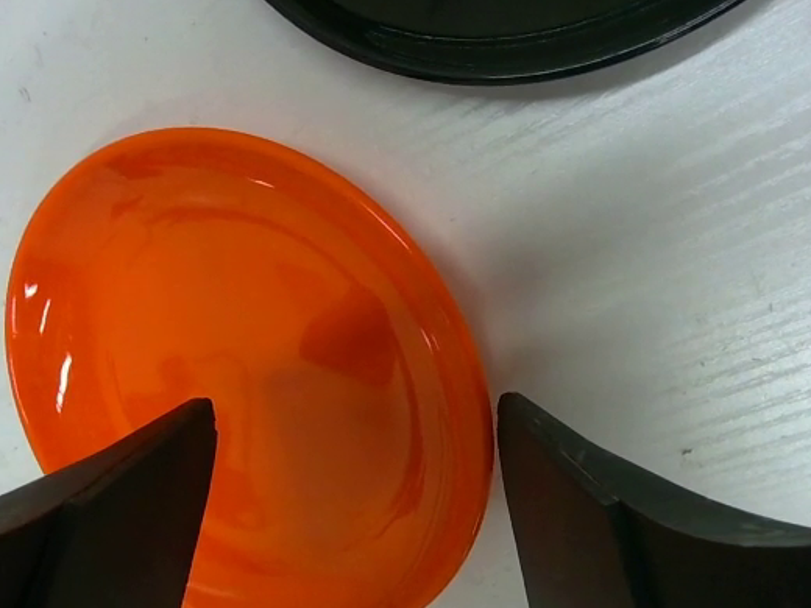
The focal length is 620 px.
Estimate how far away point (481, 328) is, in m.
0.153
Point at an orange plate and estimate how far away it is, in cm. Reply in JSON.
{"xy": [195, 262], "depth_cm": 16.8}
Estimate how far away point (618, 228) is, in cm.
13.6
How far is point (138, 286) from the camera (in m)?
0.177
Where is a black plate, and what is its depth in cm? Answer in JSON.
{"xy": [445, 16], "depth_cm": 12.3}
